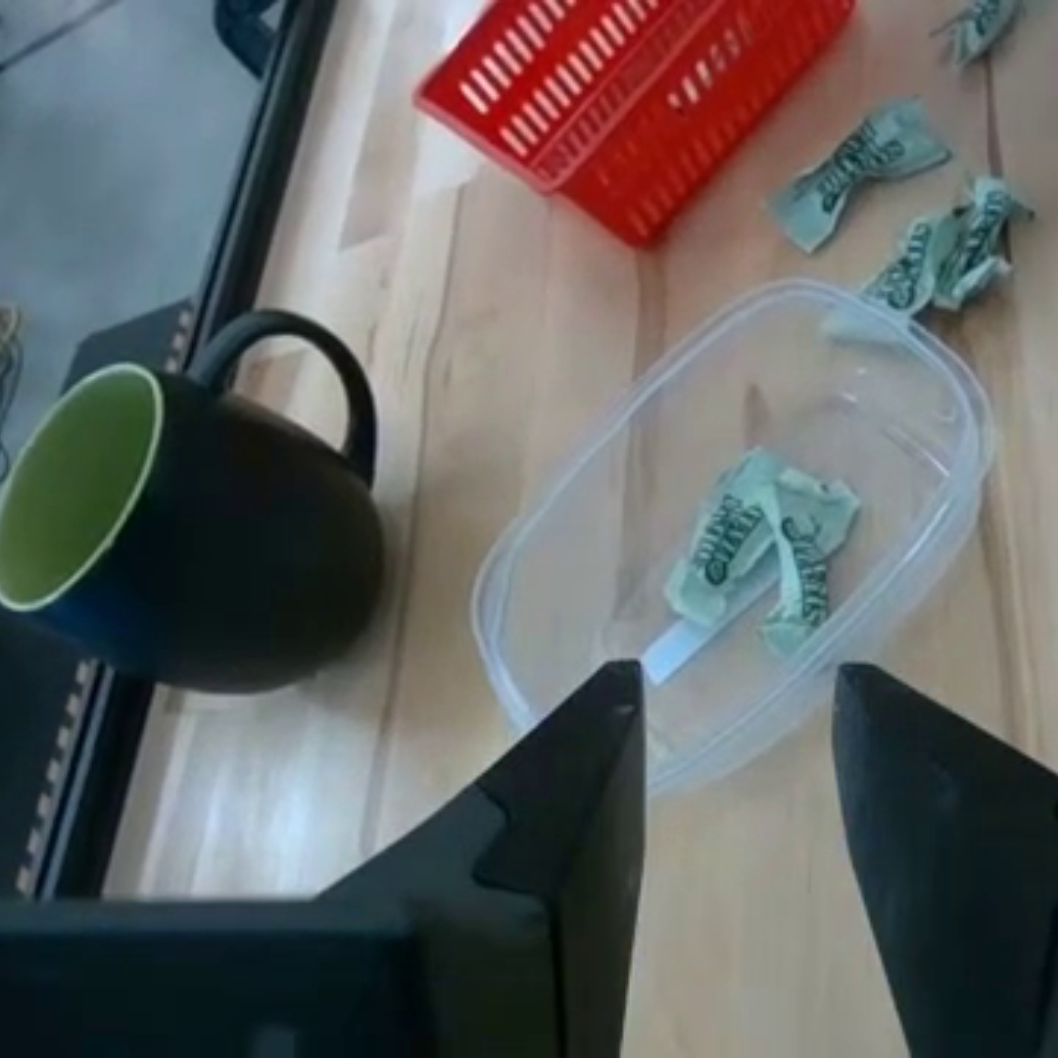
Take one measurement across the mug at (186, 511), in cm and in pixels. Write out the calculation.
Real span: about 10.0 cm
Opposite edges: (186, 377), (186, 686)
Span in the image = 686 - 377 = 309 px
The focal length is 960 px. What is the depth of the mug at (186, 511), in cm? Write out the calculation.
Depth = focal length * real span / span in the image = 960 * 10.0 / 309 = 31.1 cm
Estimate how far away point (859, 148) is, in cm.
31.4
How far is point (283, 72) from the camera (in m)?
0.522
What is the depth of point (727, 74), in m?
0.332
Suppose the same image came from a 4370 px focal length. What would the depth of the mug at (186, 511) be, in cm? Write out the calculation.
Depth = focal length * real span / span in the image = 4370 * 10.0 / 309 = 141.4 cm
